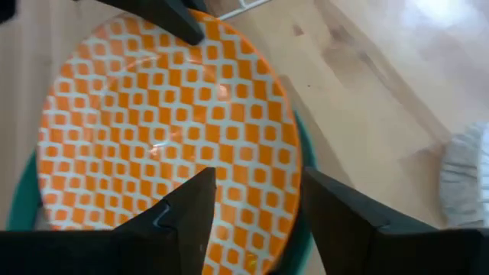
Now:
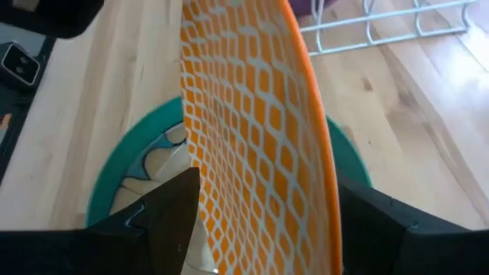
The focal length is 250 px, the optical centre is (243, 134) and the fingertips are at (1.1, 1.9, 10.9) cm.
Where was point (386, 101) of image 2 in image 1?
[319, 40]
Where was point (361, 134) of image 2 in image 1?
[298, 79]
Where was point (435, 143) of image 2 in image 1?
[372, 70]
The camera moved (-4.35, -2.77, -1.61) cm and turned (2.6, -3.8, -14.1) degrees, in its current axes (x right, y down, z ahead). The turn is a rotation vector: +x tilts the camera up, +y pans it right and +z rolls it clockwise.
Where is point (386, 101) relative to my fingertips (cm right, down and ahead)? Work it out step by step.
Same point in image 1: (319, 40)
Lens distortion: small
Corrected for the turn = (319, 40) rotated by (-2.6, 3.8, 14.1) degrees = (356, 74)
Disparity in x = 356 - 386 = -30 px
Pixels from centre = 356 - 243 = 113 px
Depth = (focal length * move right - pixels from centre * move ahead) / disparity = (250 * (-4.35) - 113 * (-1.61)) / (-30) = (-1087.5 - (-181.93)) / (-30) = -905.57 / (-30) = 30.2 cm
Right of the camera: about 17.4 cm
Down from the camera: about -4.1 cm
Offset = (right, down, depth) - fingertips = (17.4, -4.1, 30.2) - (1.1, 1.9, 10.9) = (16.3, -6.0, 19.3) cm
Between the fingers? no
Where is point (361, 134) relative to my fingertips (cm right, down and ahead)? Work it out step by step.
Same point in image 1: (298, 79)
Lens distortion: small
Corrected for the turn = (298, 79) rotated by (-2.6, 3.8, 14.1) degrees = (326, 107)
Disparity in x = 326 - 361 = -35 px
Pixels from centre = 326 - 243 = 83 px
Depth = (focal length * move right - pixels from centre * move ahead) / disparity = (250 * (-4.35) - 83 * (-1.61)) / (-35) = (-1087.5 - (-133.63)) / (-35) = -953.87 / (-35) = 27.3 cm
Right of the camera: about 13.0 cm
Down from the camera: about -0.1 cm
Offset = (right, down, depth) - fingertips = (13.0, -0.1, 27.3) - (1.1, 1.9, 10.9) = (11.9, -2.0, 16.4) cm
Between the fingers? no
